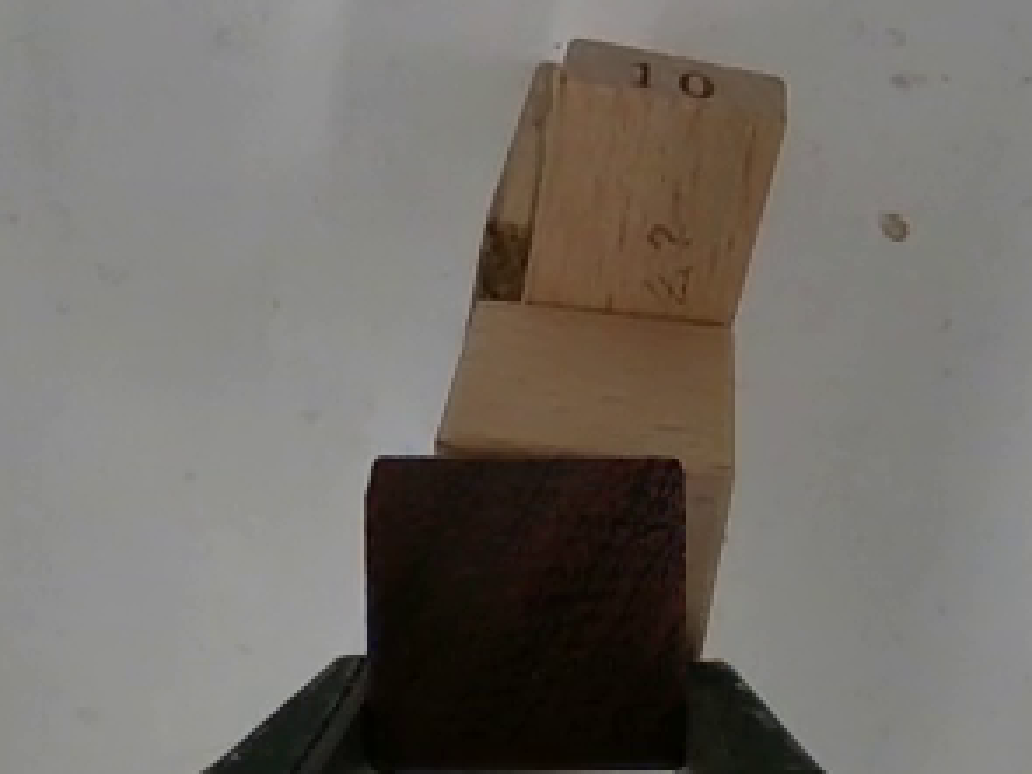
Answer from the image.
[request] What gripper opening do I need for the dark reddish-brown block at column 522, row 579 in cm? Leave out the unit.
[reply] 2.9
